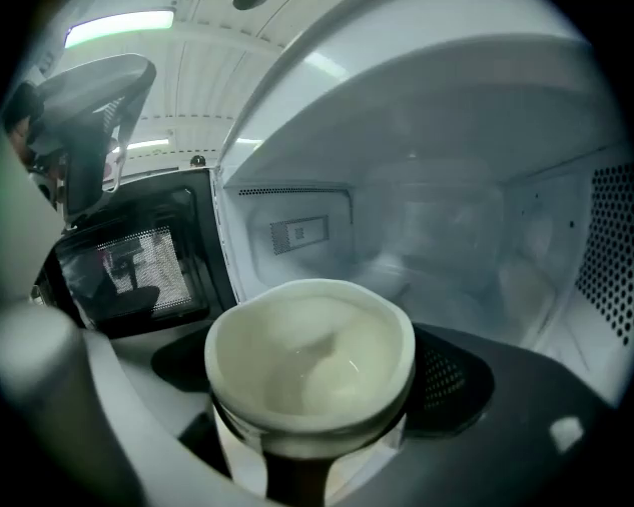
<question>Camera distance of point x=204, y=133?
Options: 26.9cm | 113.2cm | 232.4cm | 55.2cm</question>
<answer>232.4cm</answer>
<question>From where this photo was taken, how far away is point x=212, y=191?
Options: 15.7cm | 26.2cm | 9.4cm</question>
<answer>15.7cm</answer>
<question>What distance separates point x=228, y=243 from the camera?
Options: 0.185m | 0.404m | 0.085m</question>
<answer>0.185m</answer>
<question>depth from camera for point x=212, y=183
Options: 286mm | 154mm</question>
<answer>154mm</answer>
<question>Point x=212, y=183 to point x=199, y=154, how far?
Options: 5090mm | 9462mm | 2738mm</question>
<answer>5090mm</answer>
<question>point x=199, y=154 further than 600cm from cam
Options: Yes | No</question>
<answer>No</answer>
